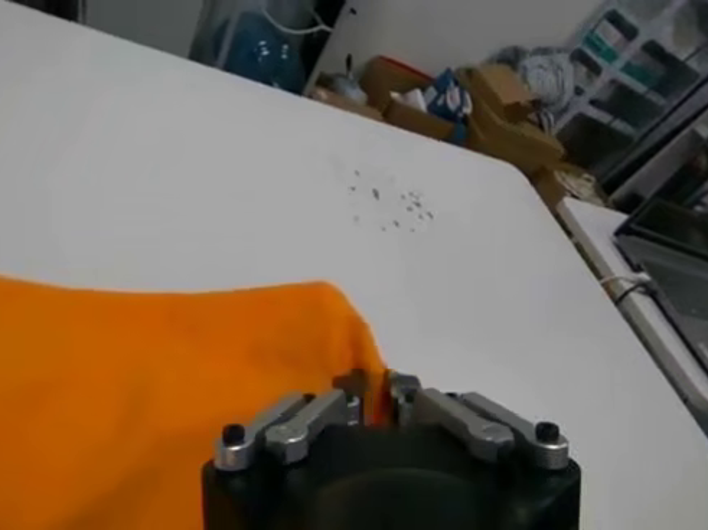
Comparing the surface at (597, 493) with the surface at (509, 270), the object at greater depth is the surface at (509, 270).
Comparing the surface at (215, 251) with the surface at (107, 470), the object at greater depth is the surface at (215, 251).
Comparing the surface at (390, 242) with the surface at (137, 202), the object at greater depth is the surface at (390, 242).
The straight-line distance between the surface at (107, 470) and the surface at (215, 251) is 15.8 cm.
